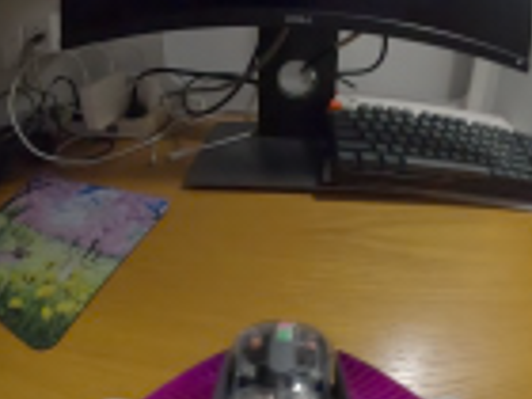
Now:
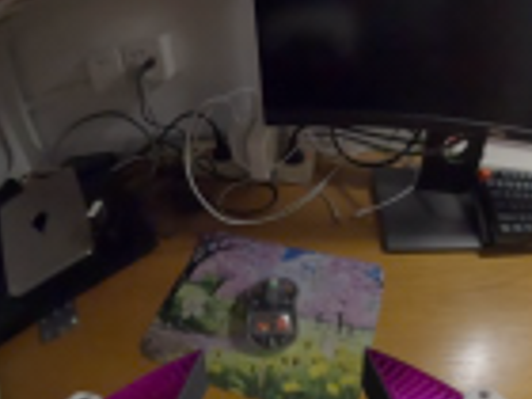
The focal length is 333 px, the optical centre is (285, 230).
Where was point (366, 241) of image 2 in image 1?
[171, 180]
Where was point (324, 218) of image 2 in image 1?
[140, 162]
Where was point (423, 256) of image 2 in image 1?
[231, 194]
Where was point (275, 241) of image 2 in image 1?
[84, 180]
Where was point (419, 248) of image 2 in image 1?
[226, 184]
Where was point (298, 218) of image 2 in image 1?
[115, 163]
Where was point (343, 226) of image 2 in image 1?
[155, 168]
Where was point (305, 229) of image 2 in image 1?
[115, 171]
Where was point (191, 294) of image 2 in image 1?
out of view
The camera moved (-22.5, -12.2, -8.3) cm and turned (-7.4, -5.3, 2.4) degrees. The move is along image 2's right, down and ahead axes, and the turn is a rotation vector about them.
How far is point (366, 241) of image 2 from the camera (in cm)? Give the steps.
In image 1: (171, 180)
Lens distortion: too large to triangulate
Depth by eye ≈ 47.1 cm
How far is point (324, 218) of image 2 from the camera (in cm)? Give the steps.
In image 1: (140, 162)
Lens distortion: too large to triangulate
Depth by eye ≈ 50.7 cm
